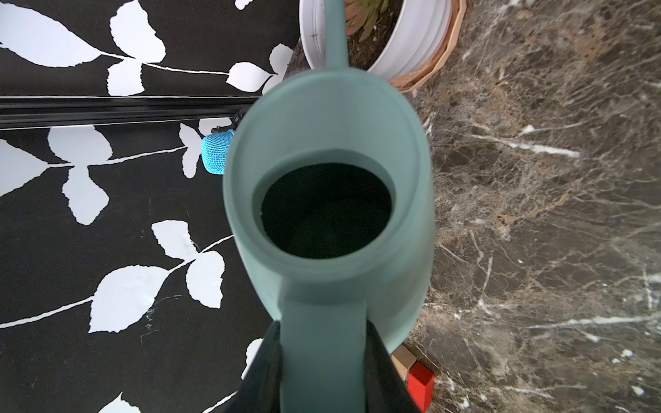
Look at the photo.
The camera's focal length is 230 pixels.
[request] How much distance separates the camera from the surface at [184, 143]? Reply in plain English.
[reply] Approximately 0.470 metres.
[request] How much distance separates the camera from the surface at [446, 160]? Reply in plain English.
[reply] Approximately 0.279 metres.
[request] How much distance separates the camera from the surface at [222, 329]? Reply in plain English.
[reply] Approximately 0.386 metres.
